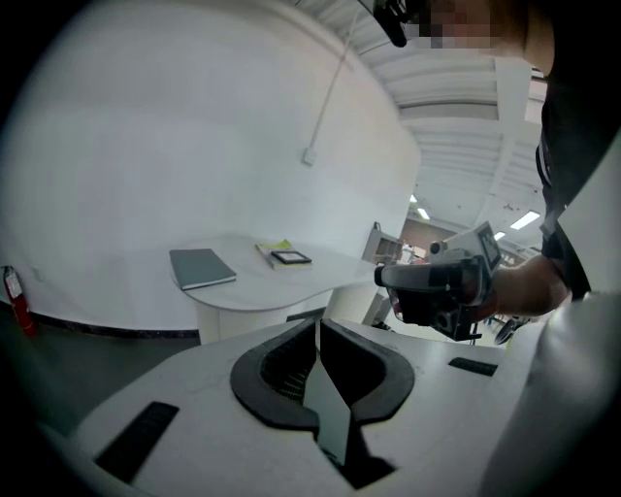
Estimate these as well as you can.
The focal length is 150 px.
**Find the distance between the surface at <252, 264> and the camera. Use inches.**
It's 20.8 inches away.

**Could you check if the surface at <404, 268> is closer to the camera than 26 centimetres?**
Yes

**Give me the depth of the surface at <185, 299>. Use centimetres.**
Around 69.7 centimetres.

